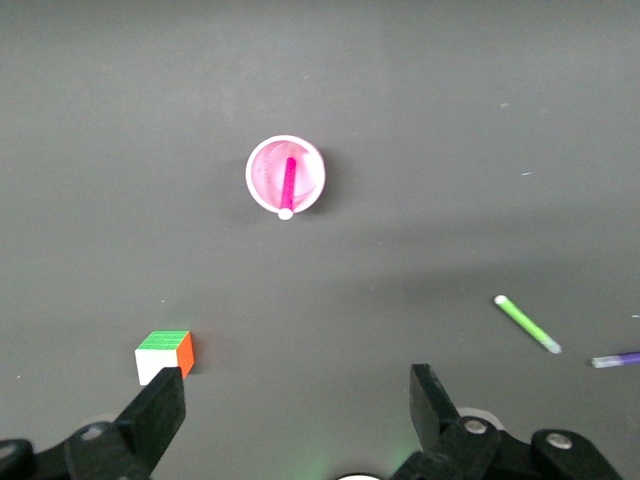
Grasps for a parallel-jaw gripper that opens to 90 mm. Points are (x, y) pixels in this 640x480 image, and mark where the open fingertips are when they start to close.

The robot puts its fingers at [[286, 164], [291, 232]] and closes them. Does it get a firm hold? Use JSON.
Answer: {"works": true}

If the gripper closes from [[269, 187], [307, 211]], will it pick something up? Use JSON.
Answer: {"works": false, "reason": "blocked"}

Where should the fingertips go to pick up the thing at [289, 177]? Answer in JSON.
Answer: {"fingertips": [[277, 193], [298, 193]]}

